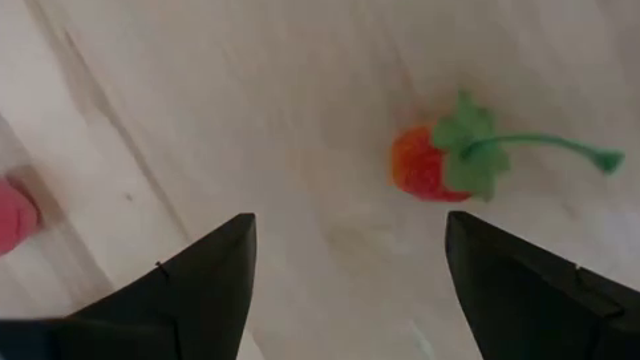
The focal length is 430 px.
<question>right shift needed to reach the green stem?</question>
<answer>Yes</answer>
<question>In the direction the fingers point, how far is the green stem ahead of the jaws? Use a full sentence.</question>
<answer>The remaining forward travel before the fingers are even with the green stem is 1.0 cm.</answer>
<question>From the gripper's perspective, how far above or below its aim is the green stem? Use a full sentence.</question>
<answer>In the gripper's frame, the green stem sits relative to its pointing line, up or down, at 1.5 cm up.</answer>
